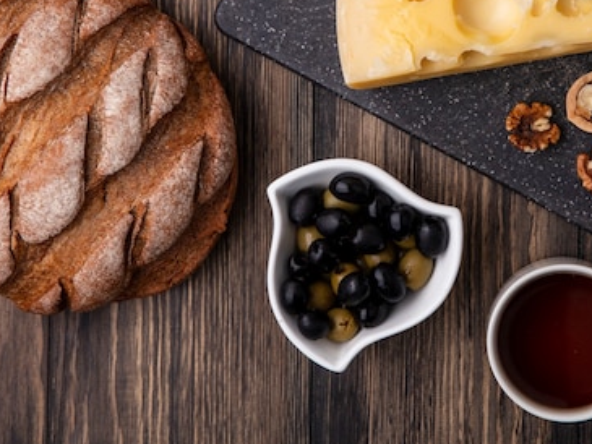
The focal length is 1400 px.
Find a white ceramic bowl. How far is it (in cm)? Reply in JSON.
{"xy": [401, 310], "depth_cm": 73.5}
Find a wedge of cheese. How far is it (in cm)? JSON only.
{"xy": [463, 17], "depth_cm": 74.4}
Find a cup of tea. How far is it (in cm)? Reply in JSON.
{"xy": [571, 341], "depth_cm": 73.7}
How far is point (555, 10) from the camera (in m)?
0.736
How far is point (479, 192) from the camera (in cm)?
77.5
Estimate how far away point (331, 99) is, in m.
0.776
